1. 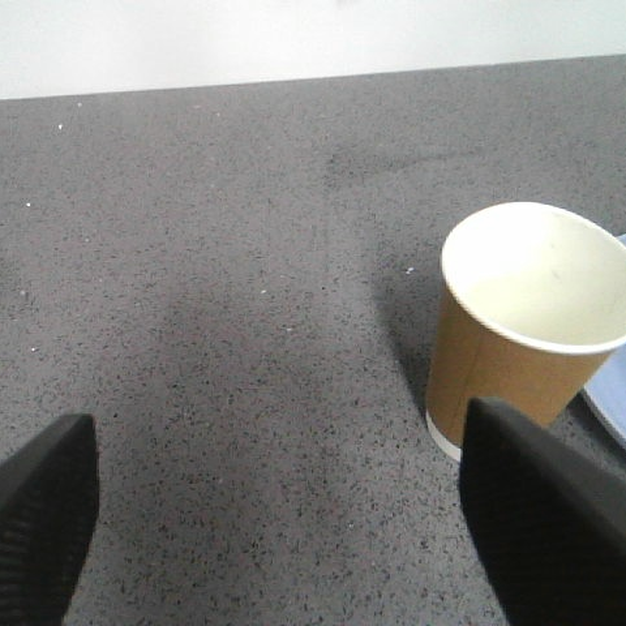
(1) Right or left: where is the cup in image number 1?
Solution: right
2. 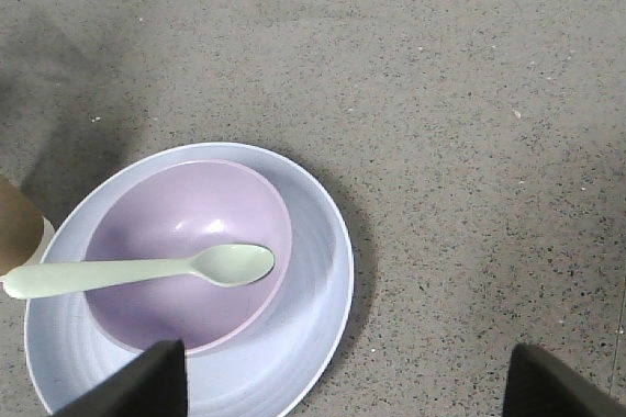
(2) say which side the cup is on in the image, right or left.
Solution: left
